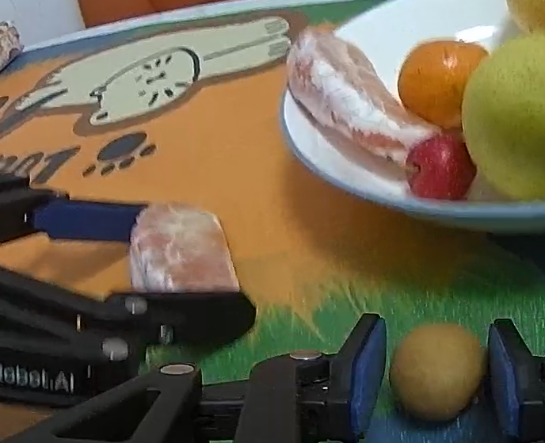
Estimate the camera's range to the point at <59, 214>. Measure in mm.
approximately 248 mm

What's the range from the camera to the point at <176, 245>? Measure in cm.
approximately 22.7 cm

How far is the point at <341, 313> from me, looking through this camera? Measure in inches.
approximately 7.9 in

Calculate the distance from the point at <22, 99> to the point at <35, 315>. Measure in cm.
approximately 48.5 cm

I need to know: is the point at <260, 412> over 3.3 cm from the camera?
yes

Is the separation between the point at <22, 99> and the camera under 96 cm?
yes

